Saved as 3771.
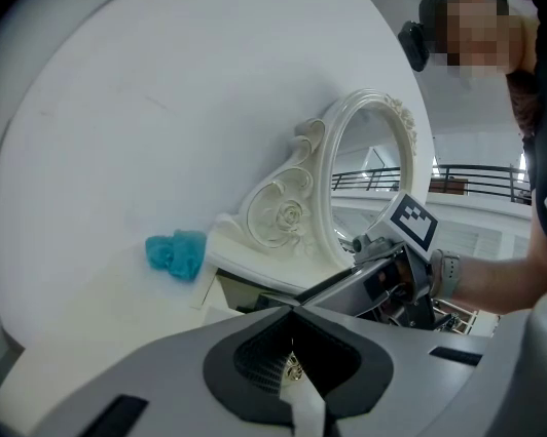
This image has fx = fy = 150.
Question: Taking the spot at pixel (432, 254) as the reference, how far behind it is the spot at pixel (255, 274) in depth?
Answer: About 2.9 inches.

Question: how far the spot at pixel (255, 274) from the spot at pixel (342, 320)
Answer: About 4.7 inches.

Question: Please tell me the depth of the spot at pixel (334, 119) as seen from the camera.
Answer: About 13.1 inches.

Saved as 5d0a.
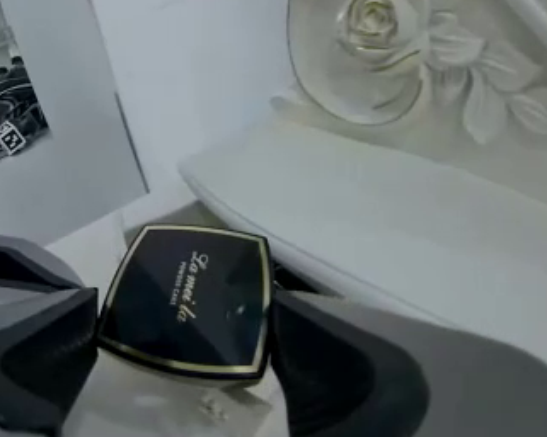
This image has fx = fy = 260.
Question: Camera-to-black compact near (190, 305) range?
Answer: About 3.7 inches.

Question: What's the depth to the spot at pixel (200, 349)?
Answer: About 3.3 inches.

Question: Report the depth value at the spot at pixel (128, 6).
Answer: About 14.5 inches.

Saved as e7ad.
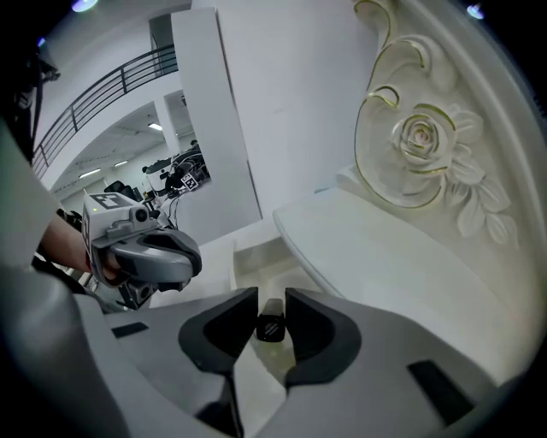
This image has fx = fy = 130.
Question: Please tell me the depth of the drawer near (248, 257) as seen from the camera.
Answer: About 6.9 inches.

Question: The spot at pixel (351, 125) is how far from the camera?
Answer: About 6.4 inches.

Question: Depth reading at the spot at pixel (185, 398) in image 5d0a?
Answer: About 6.2 inches.

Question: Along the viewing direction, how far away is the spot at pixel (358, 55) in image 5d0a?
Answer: About 6.5 inches.

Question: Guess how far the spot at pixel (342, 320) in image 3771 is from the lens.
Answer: About 2.9 inches.

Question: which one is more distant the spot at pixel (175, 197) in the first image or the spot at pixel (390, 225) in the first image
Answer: The spot at pixel (175, 197) in the first image.

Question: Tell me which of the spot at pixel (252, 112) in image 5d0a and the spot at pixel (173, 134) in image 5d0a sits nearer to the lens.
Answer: The spot at pixel (252, 112) in image 5d0a.

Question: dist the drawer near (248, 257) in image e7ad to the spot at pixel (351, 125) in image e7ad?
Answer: About 10.3 inches.

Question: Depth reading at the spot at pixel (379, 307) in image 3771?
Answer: About 4.8 inches.

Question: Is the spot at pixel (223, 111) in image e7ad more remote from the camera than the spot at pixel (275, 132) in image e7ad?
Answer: Yes.

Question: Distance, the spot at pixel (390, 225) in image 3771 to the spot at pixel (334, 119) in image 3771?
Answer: About 13.0 inches.

